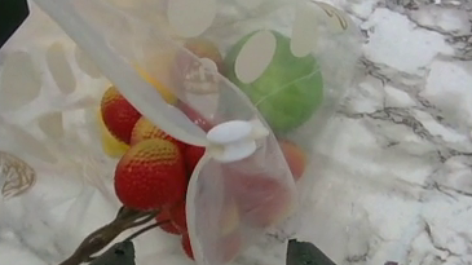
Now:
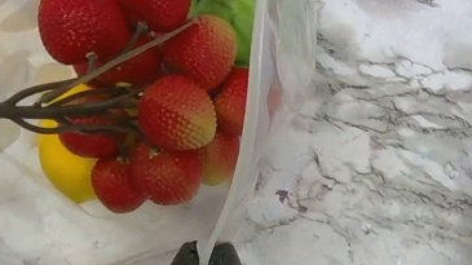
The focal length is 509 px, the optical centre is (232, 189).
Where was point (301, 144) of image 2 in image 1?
[411, 213]
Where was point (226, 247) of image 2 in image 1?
on the gripper
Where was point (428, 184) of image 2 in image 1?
out of view
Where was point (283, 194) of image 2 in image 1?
out of view
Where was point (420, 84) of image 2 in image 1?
out of view
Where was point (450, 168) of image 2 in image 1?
out of view
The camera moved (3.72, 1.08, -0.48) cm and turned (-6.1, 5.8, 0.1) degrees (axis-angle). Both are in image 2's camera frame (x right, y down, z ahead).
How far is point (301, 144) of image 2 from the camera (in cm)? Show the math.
In image 1: (411, 213)
Lens distortion: small
With the camera's turn undone = (411, 213) rotated by (6.1, -5.8, -0.1) degrees = (355, 159)
Disparity in x = 355 − 301 = 54 px
Pixels from centre = 355 − 232 = 123 px
Depth = (focal length × move right − pixels from centre × move ahead) / disparity = (509 × 3.72 − 123 × (-0.48)) / 54 = (1893.48 − (-59.04)) / 54 = 1952.52 / 54 = 36.2 cm
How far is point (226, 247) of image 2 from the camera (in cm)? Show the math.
In image 1: it moves with the camera, so can't triangulate
Estimated depth ≈ 13.7 cm
